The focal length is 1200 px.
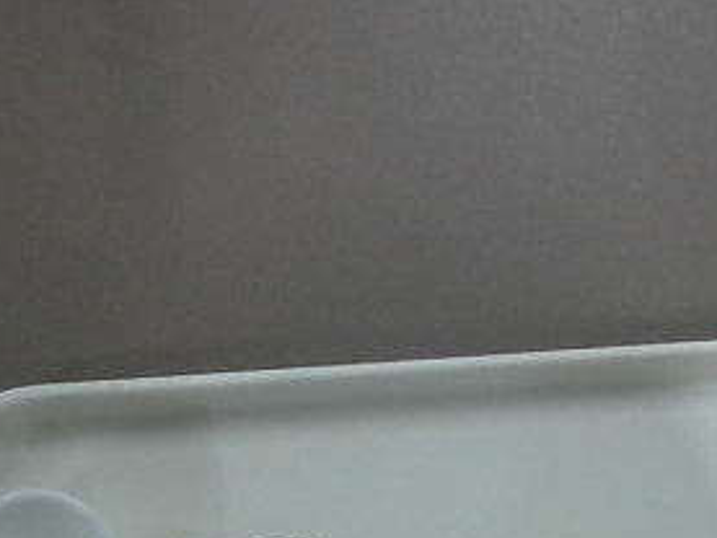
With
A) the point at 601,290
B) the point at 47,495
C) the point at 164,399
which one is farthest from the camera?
the point at 601,290

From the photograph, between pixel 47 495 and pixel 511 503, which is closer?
pixel 47 495

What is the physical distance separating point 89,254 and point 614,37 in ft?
0.431

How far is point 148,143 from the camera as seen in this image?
271 millimetres

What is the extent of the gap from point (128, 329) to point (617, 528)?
4.59 inches

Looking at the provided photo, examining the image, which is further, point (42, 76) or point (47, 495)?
point (42, 76)

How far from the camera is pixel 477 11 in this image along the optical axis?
287 mm

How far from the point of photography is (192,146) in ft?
0.893

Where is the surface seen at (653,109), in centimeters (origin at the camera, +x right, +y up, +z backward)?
(6.9, 3.7, -28.7)

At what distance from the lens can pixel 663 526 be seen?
0.871 ft

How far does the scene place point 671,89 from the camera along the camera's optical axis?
11.36 inches

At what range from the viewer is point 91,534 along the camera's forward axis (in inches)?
9.16

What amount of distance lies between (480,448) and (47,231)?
0.344ft

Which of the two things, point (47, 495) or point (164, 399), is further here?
point (164, 399)

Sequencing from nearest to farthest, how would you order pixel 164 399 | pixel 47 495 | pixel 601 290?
pixel 47 495 < pixel 164 399 < pixel 601 290

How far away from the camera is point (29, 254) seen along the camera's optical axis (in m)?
0.263

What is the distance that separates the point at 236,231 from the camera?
26.9cm

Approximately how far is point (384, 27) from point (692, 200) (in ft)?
0.269

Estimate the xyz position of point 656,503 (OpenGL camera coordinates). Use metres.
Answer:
(0.067, -0.053, -0.267)

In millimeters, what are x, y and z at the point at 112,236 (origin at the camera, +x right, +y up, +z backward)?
(-53, 7, -266)

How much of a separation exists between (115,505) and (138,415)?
0.065 feet

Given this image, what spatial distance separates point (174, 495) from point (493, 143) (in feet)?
0.351

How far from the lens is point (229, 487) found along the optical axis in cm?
25.6
